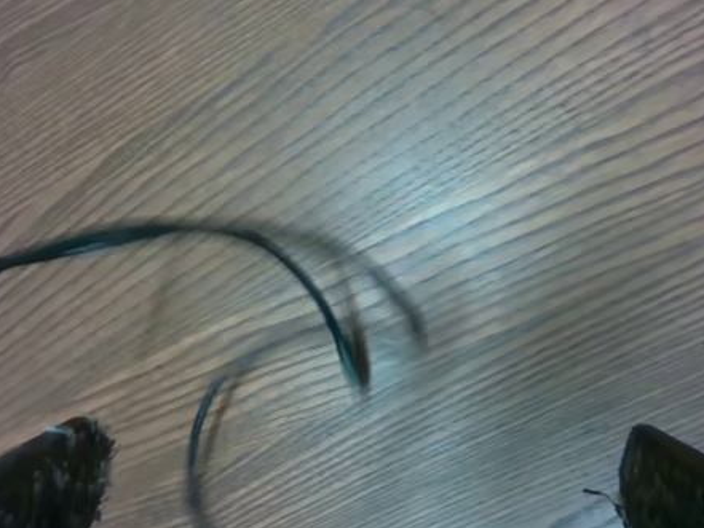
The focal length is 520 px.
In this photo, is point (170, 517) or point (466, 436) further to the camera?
point (170, 517)

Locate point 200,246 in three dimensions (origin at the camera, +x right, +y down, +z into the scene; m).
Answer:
(-0.085, -0.010, 0.297)

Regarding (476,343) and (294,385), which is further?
(294,385)

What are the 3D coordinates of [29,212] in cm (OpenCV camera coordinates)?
(-19.9, -3.2, 32.6)

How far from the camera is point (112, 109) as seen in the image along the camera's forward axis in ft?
1.021

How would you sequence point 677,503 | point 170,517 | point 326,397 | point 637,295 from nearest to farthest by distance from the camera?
point 677,503 → point 637,295 → point 326,397 → point 170,517

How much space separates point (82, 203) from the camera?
1.039 ft

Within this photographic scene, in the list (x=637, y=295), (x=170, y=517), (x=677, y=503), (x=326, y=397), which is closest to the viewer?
(x=677, y=503)

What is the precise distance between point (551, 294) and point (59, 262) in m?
0.285

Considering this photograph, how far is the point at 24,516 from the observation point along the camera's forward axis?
0.076 metres

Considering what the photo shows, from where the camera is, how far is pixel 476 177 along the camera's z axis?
0.259 metres

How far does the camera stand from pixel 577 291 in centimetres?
24.7

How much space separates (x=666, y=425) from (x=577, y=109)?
157 millimetres

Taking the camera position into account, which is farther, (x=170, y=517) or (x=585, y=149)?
(x=170, y=517)

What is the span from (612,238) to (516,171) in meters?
0.056

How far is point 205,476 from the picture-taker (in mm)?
297

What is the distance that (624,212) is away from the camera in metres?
0.242

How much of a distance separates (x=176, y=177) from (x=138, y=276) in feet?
0.204

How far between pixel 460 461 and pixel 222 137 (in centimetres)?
21.6

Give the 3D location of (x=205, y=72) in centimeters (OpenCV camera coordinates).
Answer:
(-8.3, -10.9, 29.6)

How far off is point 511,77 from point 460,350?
140 mm

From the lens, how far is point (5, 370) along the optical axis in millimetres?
330

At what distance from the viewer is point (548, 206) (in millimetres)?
250
